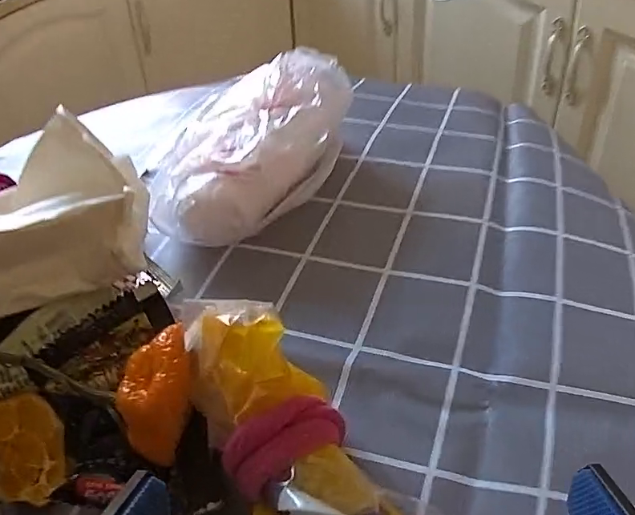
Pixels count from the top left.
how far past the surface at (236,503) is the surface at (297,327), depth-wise 4.7 cm
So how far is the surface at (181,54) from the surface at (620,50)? 97.2 cm
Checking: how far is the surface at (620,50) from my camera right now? 59.8 cm
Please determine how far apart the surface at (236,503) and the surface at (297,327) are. 6.6 cm
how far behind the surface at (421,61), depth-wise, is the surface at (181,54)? 16.7 cm
